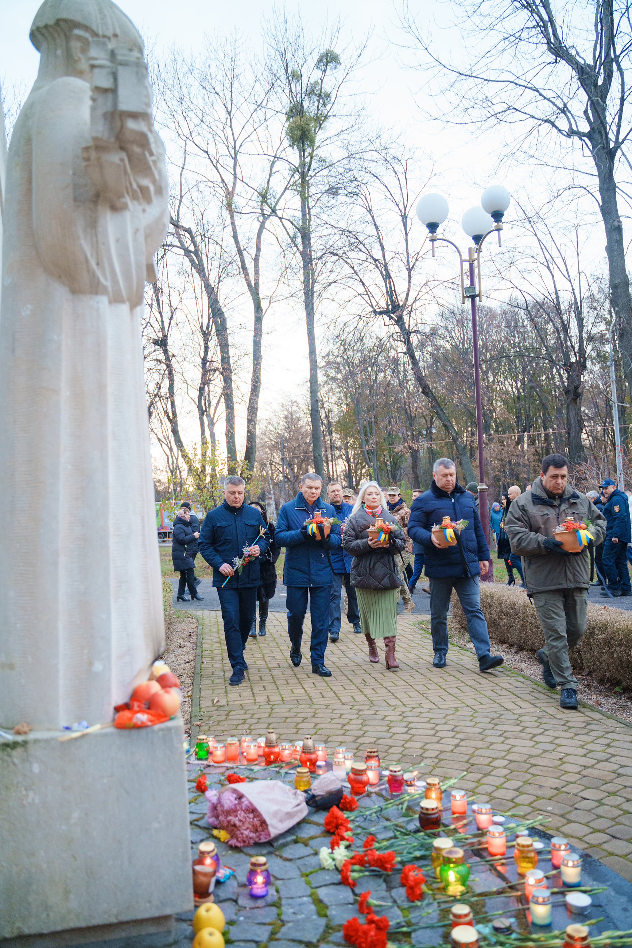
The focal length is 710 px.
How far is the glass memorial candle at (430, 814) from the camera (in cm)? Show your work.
Edge pixels: (429, 799), (429, 829)
True size ≈ 14.2 cm
Size in pixels = 829 - 799 = 30 px
Distance from the camera = focal length * true size / size in pixels = 710 * 14.2 / 30 = 336.1 cm
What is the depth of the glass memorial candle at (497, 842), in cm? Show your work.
Edge pixels: (496, 825), (497, 855)
True size ≈ 13.1 cm
Size in pixels = sqrt((497 - 496)^2 + (855 - 825)^2) = 30 px
Distance from the camera = focal length * true size / size in pixels = 710 * 13.1 / 30 = 310.0 cm
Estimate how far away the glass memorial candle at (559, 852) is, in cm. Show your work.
Edge pixels: (559, 837), (559, 868)
True size ≈ 13.0 cm
Size in pixels = 868 - 837 = 31 px
Distance from the camera = focal length * true size / size in pixels = 710 * 13.0 / 31 = 297.7 cm
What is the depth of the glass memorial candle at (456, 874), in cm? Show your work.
Edge pixels: (445, 849), (460, 894)
True size ≈ 18.6 cm
Size in pixels = sqrt((460 - 445)^2 + (894 - 849)^2) = 47 px
Distance from the camera = focal length * true size / size in pixels = 710 * 18.6 / 47 = 281.0 cm
